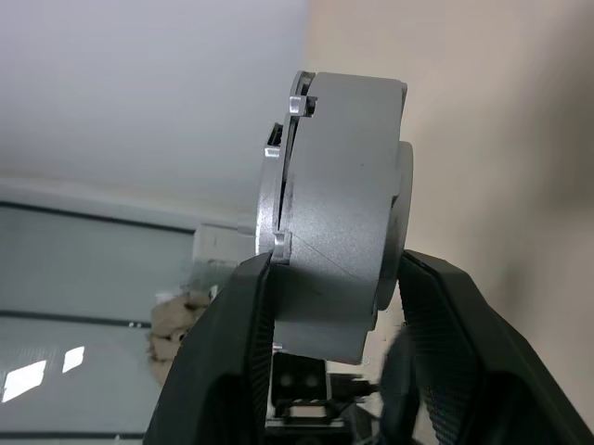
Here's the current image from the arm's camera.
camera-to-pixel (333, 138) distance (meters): 0.091
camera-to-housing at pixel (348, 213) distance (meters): 0.084
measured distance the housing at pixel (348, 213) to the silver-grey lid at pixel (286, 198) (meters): 0.015
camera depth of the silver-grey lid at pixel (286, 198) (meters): 0.088
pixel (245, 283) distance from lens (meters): 0.075
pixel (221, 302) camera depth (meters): 0.070
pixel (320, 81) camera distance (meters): 0.102
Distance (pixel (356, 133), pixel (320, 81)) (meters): 0.022
